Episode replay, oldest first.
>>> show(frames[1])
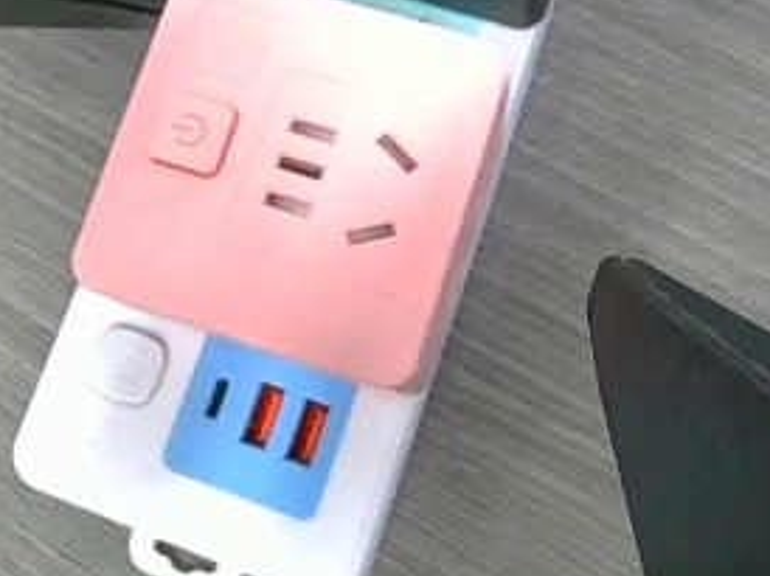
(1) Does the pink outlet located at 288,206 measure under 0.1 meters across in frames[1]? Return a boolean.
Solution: True
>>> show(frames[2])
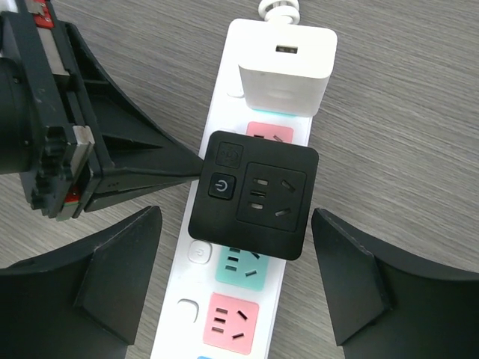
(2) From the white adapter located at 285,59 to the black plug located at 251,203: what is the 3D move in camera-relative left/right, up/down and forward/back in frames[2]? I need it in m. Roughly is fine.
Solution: 0.02 meters to the left; 0.08 meters down; 0.01 meters back.
